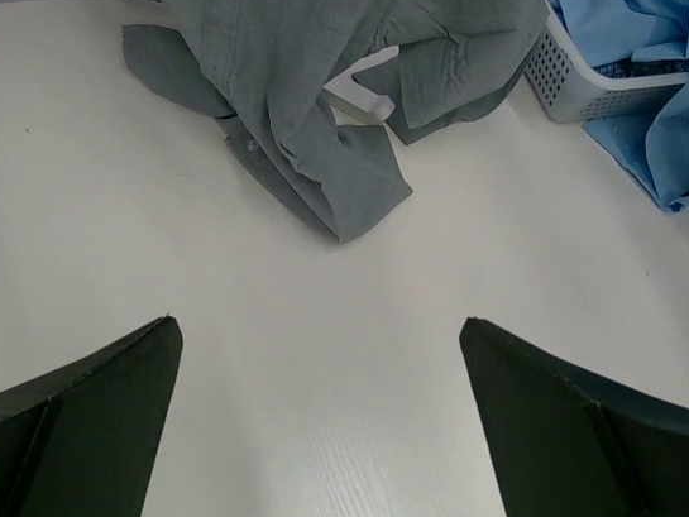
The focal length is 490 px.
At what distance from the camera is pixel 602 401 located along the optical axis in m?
0.09

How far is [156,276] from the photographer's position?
0.44m

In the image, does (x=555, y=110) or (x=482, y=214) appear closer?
(x=482, y=214)

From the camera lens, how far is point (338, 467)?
401 millimetres

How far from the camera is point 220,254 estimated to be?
463 mm

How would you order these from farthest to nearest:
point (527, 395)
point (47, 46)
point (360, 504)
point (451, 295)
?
point (47, 46)
point (451, 295)
point (360, 504)
point (527, 395)

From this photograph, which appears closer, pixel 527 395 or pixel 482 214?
pixel 527 395

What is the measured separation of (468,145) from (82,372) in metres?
0.54

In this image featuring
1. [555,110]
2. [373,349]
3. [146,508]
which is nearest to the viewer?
[146,508]

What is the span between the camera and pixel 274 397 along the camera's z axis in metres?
0.42

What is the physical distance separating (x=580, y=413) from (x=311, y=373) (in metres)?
0.36

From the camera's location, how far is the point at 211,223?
1.563ft

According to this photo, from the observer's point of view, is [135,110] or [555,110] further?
[555,110]

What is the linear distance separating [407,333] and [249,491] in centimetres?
19.4

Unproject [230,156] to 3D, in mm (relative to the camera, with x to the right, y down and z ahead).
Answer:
(-119, -107, 514)

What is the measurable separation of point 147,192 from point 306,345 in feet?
0.71

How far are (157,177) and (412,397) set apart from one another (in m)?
0.33

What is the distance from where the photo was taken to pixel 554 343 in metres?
0.49

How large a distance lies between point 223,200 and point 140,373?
390 mm

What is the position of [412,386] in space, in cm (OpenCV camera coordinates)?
(6.1, 11.5, 44.2)

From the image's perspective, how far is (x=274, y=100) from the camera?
1.309ft

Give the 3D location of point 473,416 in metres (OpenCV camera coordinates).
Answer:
(0.115, 0.142, 0.440)

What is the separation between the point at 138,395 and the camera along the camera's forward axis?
11.5cm
